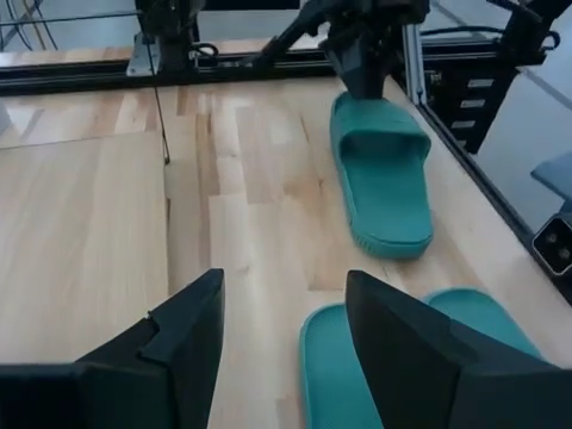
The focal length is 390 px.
Find which of the spot at pixel (x=48, y=277) and the spot at pixel (x=510, y=300) lies farther from the camera.
1) the spot at pixel (x=510, y=300) 2) the spot at pixel (x=48, y=277)
Answer:
1) the spot at pixel (x=510, y=300)
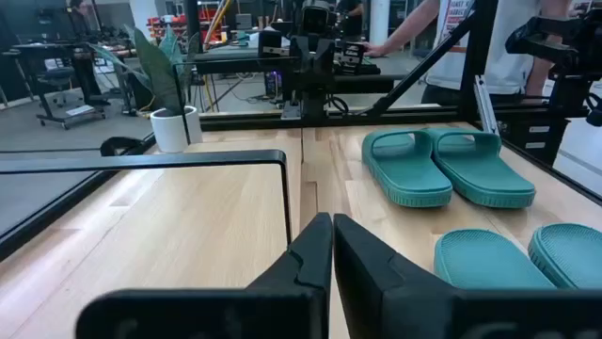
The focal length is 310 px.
Find which of the spot at pixel (x=570, y=216) and the spot at pixel (x=272, y=26) lies farther from the camera.
1) the spot at pixel (x=272, y=26) 2) the spot at pixel (x=570, y=216)
Answer:
1) the spot at pixel (x=272, y=26)
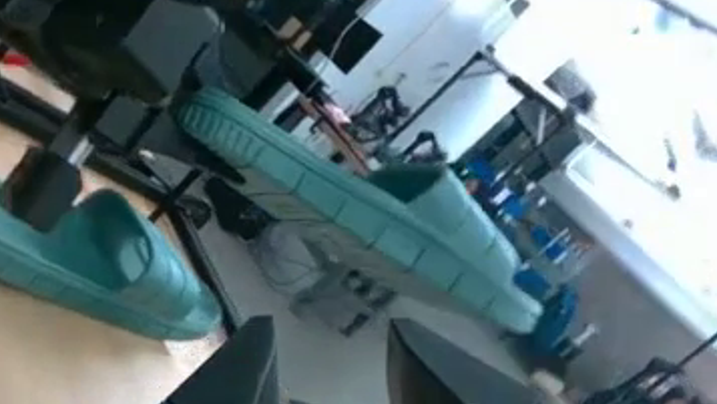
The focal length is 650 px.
Find which of the spot at pixel (x=83, y=75) and the spot at pixel (x=364, y=131) lies farther from the camera.
1) the spot at pixel (x=364, y=131) 2) the spot at pixel (x=83, y=75)
Answer:
1) the spot at pixel (x=364, y=131)
